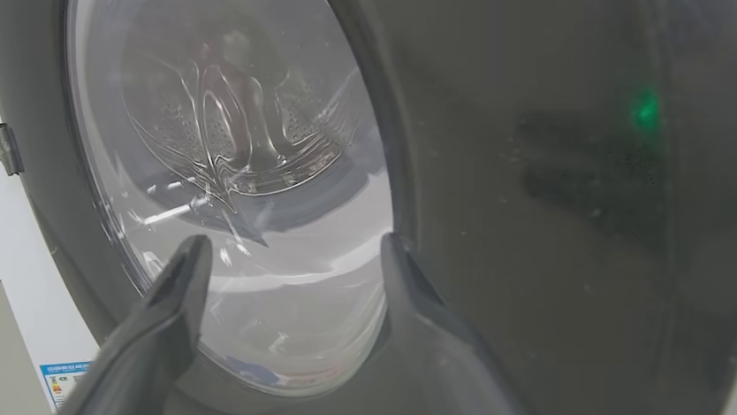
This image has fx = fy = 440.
Query: Work out how far the surface at (14, 186) is from the camera's viewpoint. In centimeters, please.
Result: 38.4 cm
Query: From the camera's point of view, which is nearer: the surface at (34, 241) or the surface at (18, 408)?
Result: the surface at (34, 241)
Query: the depth at the surface at (79, 341) (centimeters)?
Result: 49.1 cm
